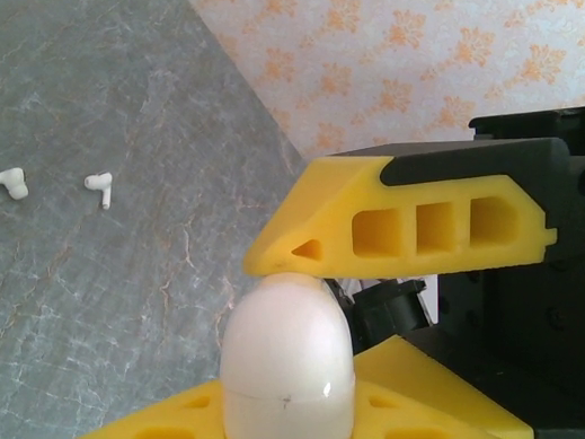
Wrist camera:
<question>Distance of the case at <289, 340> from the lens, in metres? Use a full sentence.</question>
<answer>The case at <289, 340> appears at a camera distance of 0.063 m.</answer>
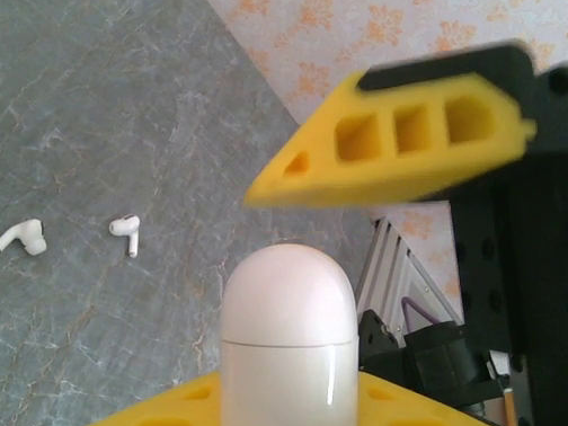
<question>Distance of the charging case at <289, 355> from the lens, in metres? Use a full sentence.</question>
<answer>The charging case at <289, 355> appears at a camera distance of 0.058 m.</answer>
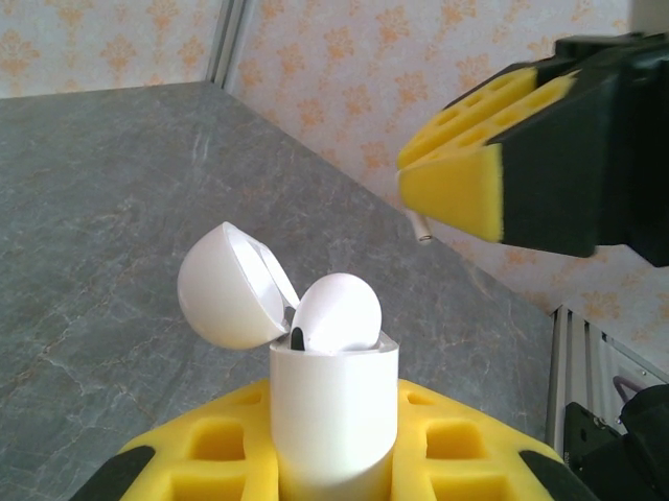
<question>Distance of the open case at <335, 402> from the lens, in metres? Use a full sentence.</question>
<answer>The open case at <335, 402> appears at a camera distance of 0.058 m.</answer>
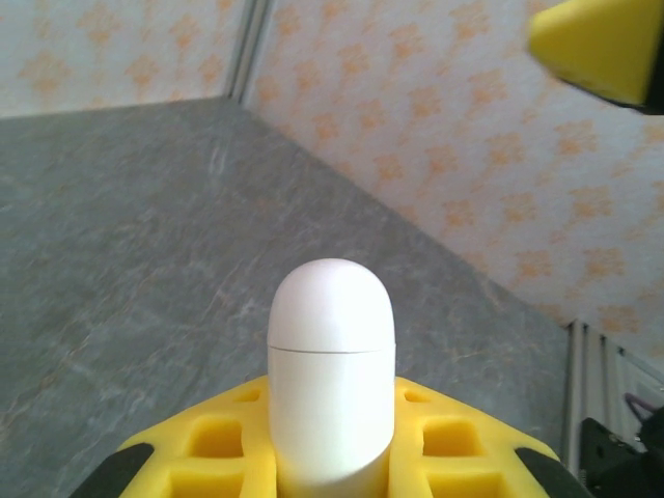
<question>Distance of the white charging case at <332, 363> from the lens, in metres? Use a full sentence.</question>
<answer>The white charging case at <332, 363> appears at a camera distance of 0.059 m.</answer>
